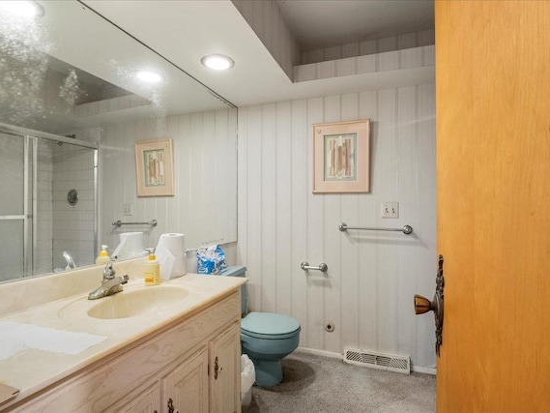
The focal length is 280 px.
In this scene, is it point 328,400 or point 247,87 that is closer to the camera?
point 328,400

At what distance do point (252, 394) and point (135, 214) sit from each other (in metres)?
1.37

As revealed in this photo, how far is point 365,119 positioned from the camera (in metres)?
2.16

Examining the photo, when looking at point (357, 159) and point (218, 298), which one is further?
point (357, 159)

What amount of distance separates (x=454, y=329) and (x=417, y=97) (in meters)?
1.96

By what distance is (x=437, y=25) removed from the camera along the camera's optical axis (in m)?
0.71

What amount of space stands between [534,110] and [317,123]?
6.71 feet

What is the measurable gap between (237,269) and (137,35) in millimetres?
1640

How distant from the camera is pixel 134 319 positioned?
0.92 m

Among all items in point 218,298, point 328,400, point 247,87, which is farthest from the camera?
point 247,87

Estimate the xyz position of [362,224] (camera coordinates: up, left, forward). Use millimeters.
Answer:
(-145, -688, 2187)

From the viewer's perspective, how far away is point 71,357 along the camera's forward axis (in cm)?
67

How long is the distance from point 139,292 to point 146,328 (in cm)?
49

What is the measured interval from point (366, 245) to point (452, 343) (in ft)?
5.41

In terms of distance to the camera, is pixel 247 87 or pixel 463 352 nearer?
pixel 463 352

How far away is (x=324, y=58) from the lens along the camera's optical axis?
90.1 inches

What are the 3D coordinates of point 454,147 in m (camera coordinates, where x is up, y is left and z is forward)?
(0.12, -0.36, 0.57)

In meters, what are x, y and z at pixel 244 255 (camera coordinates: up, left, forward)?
(-0.45, 0.28, 2.51)

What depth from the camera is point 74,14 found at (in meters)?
1.19

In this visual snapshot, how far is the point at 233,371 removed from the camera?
140cm

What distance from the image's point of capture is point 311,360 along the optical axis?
2218mm

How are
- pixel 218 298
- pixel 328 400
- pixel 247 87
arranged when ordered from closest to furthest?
pixel 218 298
pixel 328 400
pixel 247 87

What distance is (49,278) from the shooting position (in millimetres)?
1068
